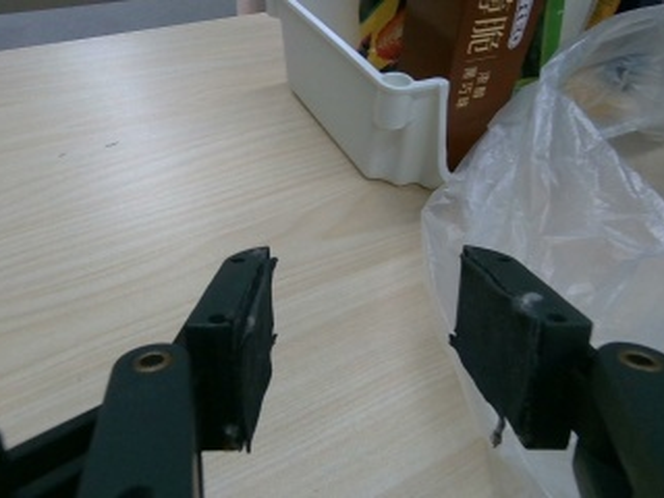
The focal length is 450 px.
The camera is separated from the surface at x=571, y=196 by 154 mm.
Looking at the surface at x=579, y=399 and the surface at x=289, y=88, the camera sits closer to the surface at x=579, y=399.
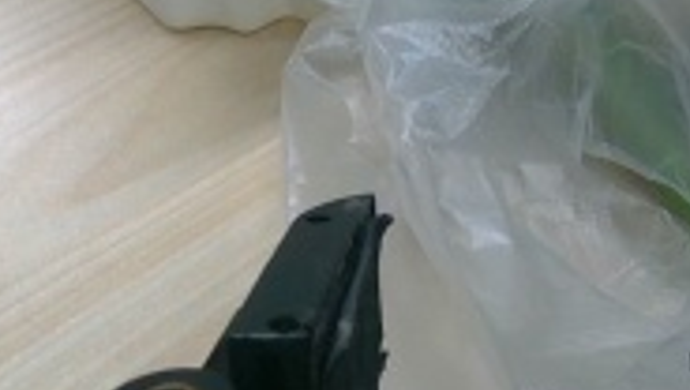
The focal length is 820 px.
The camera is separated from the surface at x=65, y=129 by 230 mm.
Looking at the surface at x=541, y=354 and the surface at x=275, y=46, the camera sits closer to the surface at x=541, y=354.
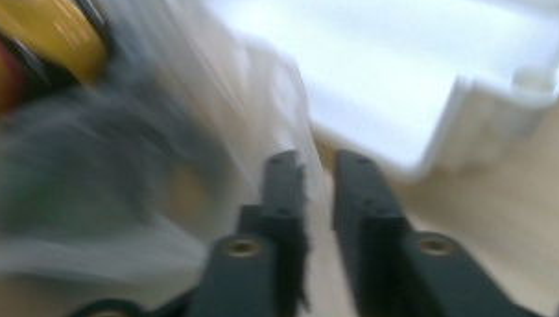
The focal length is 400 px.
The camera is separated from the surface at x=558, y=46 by 269 mm.
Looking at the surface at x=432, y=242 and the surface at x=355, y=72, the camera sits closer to the surface at x=432, y=242.
